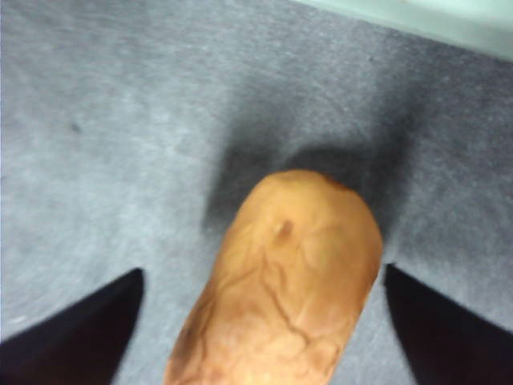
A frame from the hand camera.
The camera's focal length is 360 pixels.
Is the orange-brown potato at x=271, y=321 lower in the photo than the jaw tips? yes
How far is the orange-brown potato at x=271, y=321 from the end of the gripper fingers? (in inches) ~1.1 in
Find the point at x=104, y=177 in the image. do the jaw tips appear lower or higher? lower
